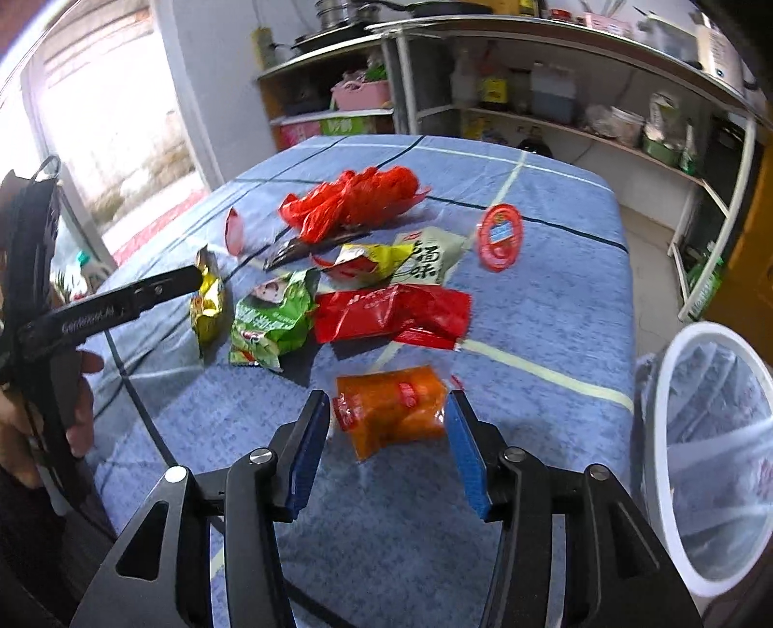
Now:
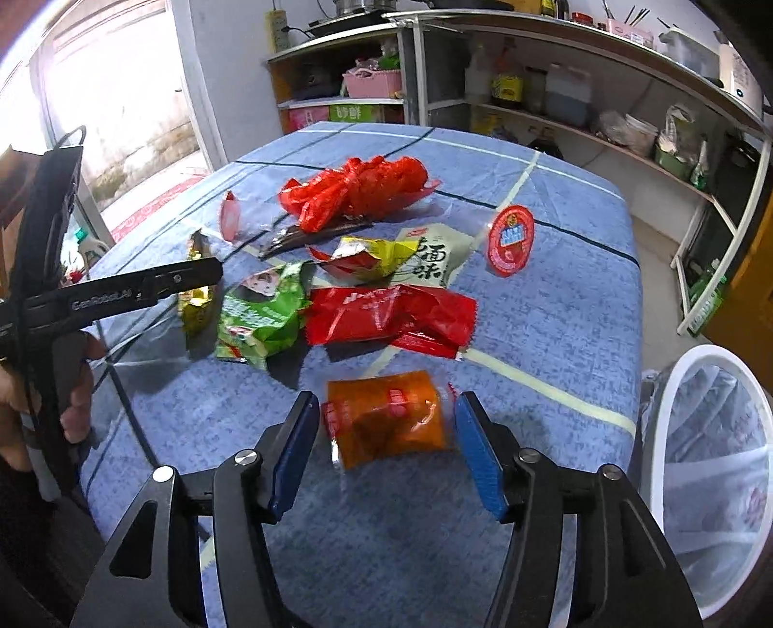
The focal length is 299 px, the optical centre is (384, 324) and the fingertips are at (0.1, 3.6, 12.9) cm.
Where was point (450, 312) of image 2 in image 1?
[446, 306]
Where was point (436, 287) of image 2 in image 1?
[432, 285]
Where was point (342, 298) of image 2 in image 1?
[345, 300]
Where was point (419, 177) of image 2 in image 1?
[410, 184]
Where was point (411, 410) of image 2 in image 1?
[420, 400]
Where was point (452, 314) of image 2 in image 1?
[448, 308]
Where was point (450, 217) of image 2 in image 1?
[443, 220]
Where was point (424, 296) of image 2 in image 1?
[421, 293]
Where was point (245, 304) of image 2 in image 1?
[256, 311]
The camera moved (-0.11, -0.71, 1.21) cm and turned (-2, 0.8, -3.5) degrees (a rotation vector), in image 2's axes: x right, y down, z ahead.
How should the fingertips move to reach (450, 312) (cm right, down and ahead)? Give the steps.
Match in image 1: (446, 306)
Lens distortion: small
Without the rotation = (446, 306) rotated by (2, -0.8, 3.5) degrees = (443, 299)
Shift in y = 299 − 312 = -13 px
Pixels from centre = 299 − 324 = -25 px
Depth = (focal length × move down − pixels from centre × move ahead) ÷ shift = (299 × (-0.71) − (-25) × 1.21) ÷ (-13) = (-212.29 − (-30.25)) ÷ (-13) = -182.04 ÷ (-13) = 14.0 cm
Right of the camera = (x − centre x) × depth ÷ focal length = (450 − 384) × 14.0 ÷ 299 = 3.1 cm
Down from the camera = (y − centre y) × depth ÷ focal length = (312 − 324) × 14.0 ÷ 299 = -0.6 cm
Offset = (right, down, depth) − fingertips = (3.1, -0.6, 14.0) − (0.1, 3.6, 12.9) = (3.0, -4.2, 1.1) cm
Would closing now pinch that exact spot? no
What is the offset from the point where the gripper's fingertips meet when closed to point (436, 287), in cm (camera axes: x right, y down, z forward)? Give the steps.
Match in image 1: (432, 285)
Lens distortion: small
Without the rotation = (432, 285) rotated by (2, -0.8, 3.5) degrees = (431, 277)
Shift in y = 277 − 287 = -10 px
Pixels from centre = 277 − 324 = -47 px
Depth = (focal length × move down − pixels from centre × move ahead) ÷ shift = (299 × (-0.71) − (-47) × 1.21) ÷ (-10) = (-212.29 − (-56.87)) ÷ (-10) = -155.42 ÷ (-10) = 15.5 cm
Right of the camera = (x − centre x) × depth ÷ focal length = (436 − 384) × 15.5 ÷ 299 = 2.7 cm
Down from the camera = (y − centre y) × depth ÷ focal length = (287 − 324) × 15.5 ÷ 299 = -1.9 cm
Offset = (right, down, depth) − fingertips = (2.7, -1.9, 15.5) − (0.1, 3.6, 12.9) = (2.6, -5.5, 2.6) cm
Would closing now pinch that exact spot? no
